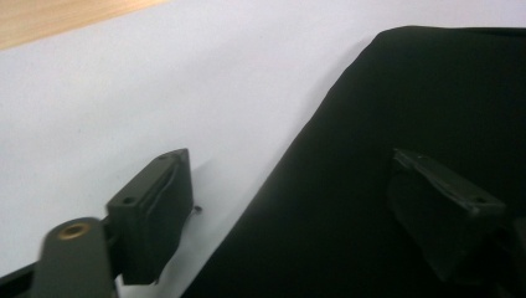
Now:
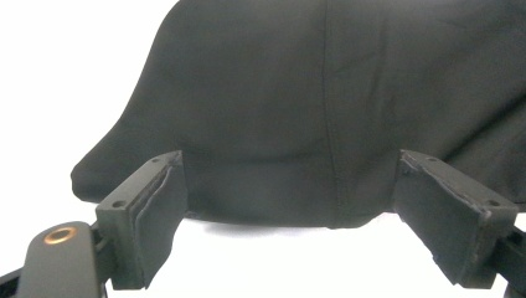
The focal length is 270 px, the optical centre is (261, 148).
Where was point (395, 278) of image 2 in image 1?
out of view
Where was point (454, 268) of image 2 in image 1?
on the gripper
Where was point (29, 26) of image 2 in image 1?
[65, 85]
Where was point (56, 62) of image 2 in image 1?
[102, 147]
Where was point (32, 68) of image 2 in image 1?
[68, 159]
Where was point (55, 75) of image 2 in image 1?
[101, 170]
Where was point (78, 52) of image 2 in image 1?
[135, 129]
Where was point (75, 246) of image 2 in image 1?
on the gripper
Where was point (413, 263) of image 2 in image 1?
out of view
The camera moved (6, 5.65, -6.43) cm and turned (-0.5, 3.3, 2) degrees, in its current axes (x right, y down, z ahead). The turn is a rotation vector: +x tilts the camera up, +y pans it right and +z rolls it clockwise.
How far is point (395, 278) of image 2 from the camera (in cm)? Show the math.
Same point in image 1: out of view, so can't triangulate
Depth by eye ≈ 12.9 cm
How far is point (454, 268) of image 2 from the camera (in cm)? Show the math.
Same point in image 1: it moves with the camera, so can't triangulate
Depth by eye ≈ 7.0 cm
